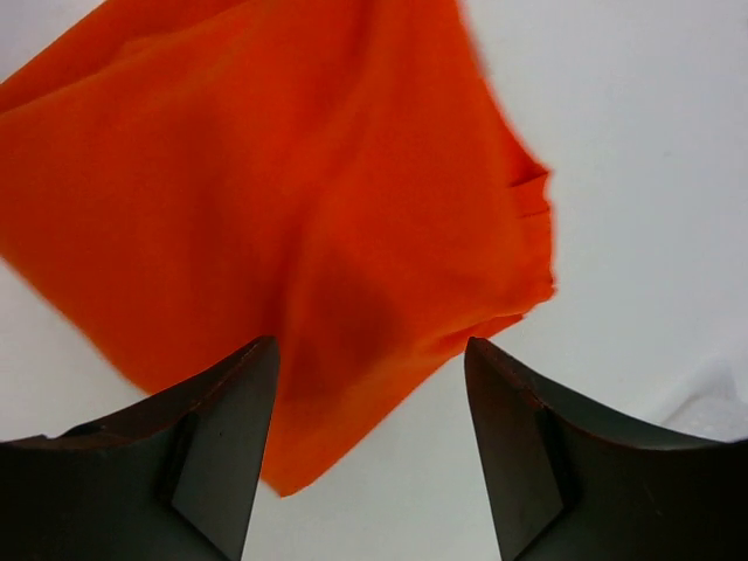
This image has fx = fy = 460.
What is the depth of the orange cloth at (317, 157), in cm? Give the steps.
Physical size ≈ 21.0 cm
Endpoints: (87, 336), (469, 39)
Apparent size = √((469 − 87)² + (336 − 39)²) = 484 px
Depth = focal length × physical size / apparent size = 460 × 21.0 / 484 = 20.0 cm
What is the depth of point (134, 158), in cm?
17.3
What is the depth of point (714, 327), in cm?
39.7
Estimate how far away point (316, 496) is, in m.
0.284
